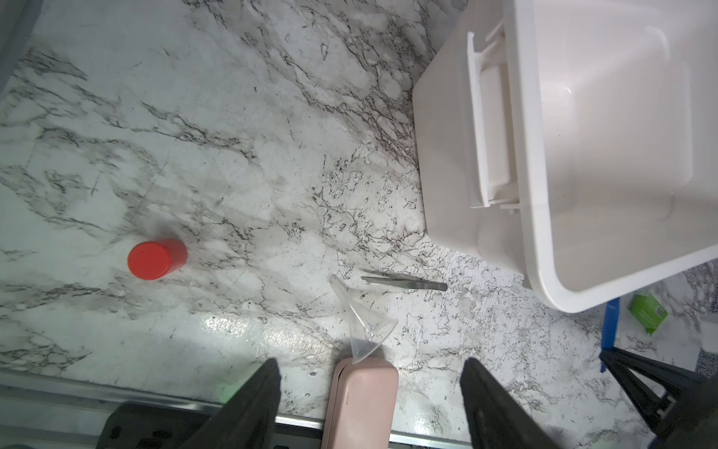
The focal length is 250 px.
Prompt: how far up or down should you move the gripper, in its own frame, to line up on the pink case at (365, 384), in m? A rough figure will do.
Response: down: 0.16 metres

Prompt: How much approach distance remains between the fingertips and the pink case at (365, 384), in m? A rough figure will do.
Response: 0.11 metres

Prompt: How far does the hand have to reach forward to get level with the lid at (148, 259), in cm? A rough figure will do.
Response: 11 centimetres

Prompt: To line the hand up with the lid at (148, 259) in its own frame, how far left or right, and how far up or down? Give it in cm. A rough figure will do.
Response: left: 17 centimetres and down: 2 centimetres

